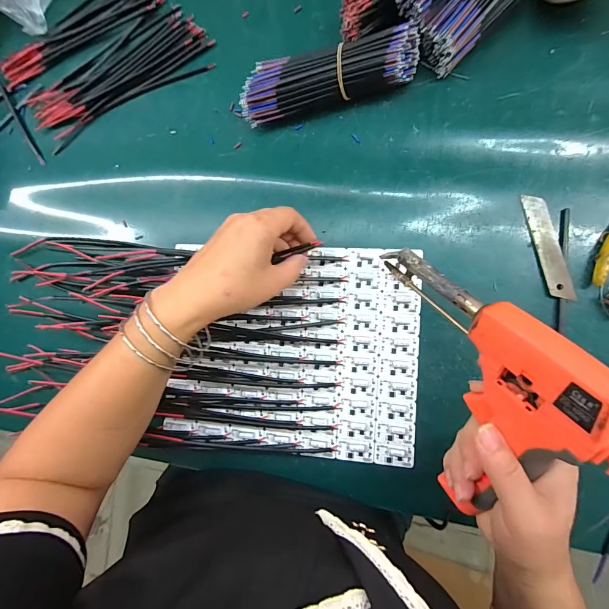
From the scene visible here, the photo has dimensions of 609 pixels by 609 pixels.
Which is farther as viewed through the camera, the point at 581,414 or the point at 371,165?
the point at 371,165

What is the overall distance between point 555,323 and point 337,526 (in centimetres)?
24.6

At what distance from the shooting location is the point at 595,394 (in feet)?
0.547

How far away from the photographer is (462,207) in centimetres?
31.2

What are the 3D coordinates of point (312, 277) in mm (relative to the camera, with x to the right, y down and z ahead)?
(8, -26, 332)

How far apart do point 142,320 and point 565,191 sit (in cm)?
36.3

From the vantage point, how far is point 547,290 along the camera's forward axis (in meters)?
0.297

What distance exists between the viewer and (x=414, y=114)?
322 millimetres

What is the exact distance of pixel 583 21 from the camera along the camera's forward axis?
297mm

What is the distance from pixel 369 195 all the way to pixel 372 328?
12.4 cm

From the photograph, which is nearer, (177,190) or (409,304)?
(409,304)

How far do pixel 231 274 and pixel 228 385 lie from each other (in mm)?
140

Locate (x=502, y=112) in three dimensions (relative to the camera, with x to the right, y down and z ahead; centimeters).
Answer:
(17.8, -17.2, 30.9)

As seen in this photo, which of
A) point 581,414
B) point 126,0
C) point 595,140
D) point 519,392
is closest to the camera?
point 581,414

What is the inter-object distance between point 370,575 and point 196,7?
0.601m

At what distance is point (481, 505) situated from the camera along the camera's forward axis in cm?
23.9

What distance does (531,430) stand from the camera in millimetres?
200

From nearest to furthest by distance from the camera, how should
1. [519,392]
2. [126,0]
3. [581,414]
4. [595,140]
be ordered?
[581,414] < [519,392] < [595,140] < [126,0]

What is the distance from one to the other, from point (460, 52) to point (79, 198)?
15.81 inches

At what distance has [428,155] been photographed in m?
0.318

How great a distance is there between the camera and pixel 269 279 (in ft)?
0.874

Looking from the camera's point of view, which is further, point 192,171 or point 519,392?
point 192,171

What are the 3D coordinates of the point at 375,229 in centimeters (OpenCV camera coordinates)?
(6.7, -7.1, 32.5)
